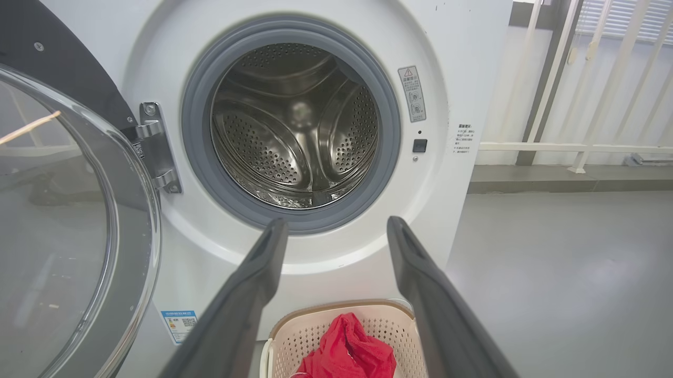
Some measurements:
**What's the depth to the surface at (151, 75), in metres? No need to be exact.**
About 0.35m

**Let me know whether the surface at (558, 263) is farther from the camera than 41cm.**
Yes

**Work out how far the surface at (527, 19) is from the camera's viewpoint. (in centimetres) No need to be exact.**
About 117cm

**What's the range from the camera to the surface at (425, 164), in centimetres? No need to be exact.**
About 45cm

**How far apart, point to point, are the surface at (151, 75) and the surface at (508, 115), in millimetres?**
About 1637mm

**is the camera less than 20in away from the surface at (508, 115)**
No

